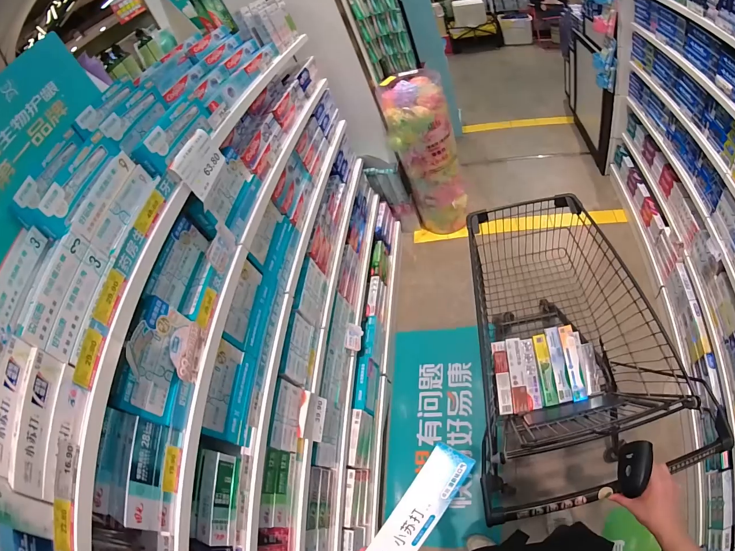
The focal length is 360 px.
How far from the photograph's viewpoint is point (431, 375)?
160.3 cm

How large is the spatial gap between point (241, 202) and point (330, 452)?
857mm

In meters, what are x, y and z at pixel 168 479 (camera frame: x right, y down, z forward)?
(-0.389, 0.366, 0.507)

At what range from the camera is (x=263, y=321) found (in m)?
0.901

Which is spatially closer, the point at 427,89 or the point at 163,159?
the point at 163,159

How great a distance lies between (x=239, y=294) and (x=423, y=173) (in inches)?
46.45

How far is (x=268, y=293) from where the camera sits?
951 mm

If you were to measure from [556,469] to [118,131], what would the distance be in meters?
1.808

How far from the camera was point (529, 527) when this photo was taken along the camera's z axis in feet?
3.414

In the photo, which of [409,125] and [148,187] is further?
[409,125]

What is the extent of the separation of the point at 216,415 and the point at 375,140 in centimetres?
149.9

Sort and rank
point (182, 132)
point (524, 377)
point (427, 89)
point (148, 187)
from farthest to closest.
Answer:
point (427, 89) → point (524, 377) → point (182, 132) → point (148, 187)

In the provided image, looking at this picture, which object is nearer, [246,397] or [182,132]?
[182,132]

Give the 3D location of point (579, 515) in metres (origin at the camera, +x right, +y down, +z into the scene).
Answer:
(0.781, 0.923, 0.947)

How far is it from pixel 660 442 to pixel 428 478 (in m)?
1.267

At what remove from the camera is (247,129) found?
1.011 meters

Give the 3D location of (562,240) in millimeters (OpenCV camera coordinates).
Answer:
(668, -129, 1093)

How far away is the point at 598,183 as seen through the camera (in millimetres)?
1902

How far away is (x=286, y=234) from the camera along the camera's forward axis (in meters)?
1.063

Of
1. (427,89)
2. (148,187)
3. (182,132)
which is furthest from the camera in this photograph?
(427,89)

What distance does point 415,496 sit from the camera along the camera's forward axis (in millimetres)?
381

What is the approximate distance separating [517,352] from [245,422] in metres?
0.786

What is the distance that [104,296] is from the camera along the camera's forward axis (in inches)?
18.24
